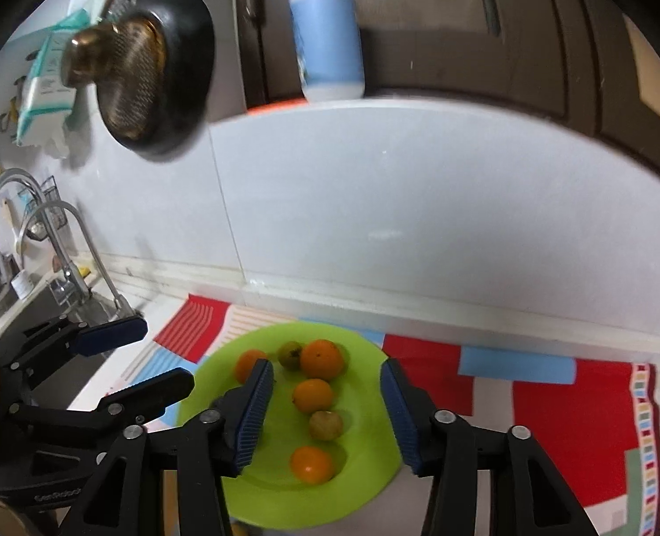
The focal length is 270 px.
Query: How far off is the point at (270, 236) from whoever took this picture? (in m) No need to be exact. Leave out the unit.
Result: 0.29
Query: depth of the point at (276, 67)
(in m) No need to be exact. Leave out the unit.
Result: 0.24
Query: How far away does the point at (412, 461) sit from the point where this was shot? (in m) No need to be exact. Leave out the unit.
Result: 0.06
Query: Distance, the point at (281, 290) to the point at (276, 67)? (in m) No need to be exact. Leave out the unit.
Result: 0.27
